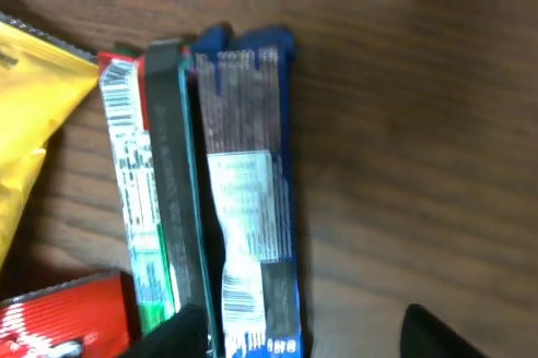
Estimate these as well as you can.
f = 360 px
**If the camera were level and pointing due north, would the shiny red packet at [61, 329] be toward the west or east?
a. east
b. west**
b. west

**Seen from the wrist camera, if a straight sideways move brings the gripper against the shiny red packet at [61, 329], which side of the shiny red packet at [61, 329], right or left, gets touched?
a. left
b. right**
b. right

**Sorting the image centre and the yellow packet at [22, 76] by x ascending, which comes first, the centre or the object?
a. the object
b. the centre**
a. the object

